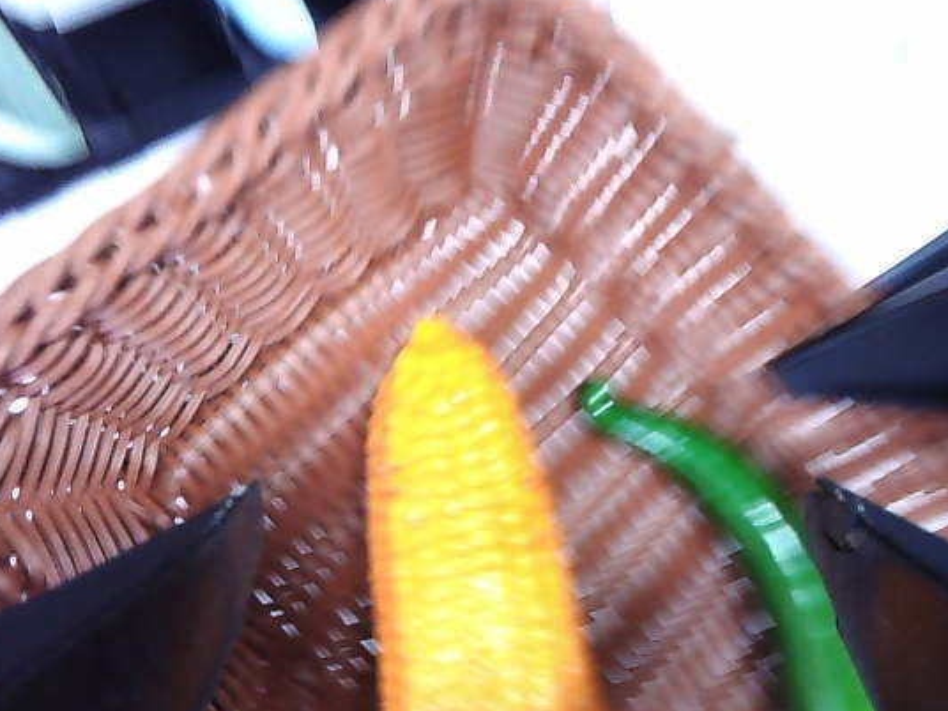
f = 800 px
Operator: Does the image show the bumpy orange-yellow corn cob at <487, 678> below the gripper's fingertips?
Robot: Yes.
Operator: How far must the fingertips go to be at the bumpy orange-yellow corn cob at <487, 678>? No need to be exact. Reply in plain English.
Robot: The bumpy orange-yellow corn cob at <487, 678> is located 7 centimetres from the end effector's fingertips.
